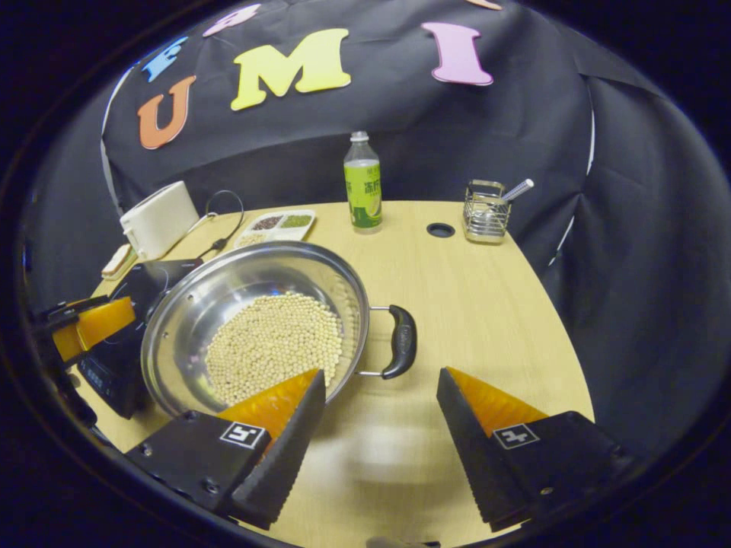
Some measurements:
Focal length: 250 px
Operator: Depth to the surface at (569,371), please. Give it in meters. Leave out the unit.
Robot: 0.195
Operator: Depth to the surface at (269,370), please. Give it in meters. Leave out the unit.
Robot: 0.237
Operator: Depth to the surface at (220,332), please. Give it in meters. Leave out the unit.
Robot: 0.275
Operator: Depth to the surface at (381,358), please. Give it in meters. Leave out the unit.
Robot: 0.260
Operator: Depth to the surface at (281,221), please. Give it in meters. Leave out the unit.
Robot: 0.518
Operator: Depth to the surface at (271,420), please. Give it in meters. Leave out the unit.
Robot: 0.082
Operator: The surface at (391,252) is less than 0.2 metres from camera, true?
Robot: no
Operator: How far apart are the surface at (281,221) and the surface at (271,420) in real space, point to point? Give it in meters. Leave out the unit.
Robot: 0.504
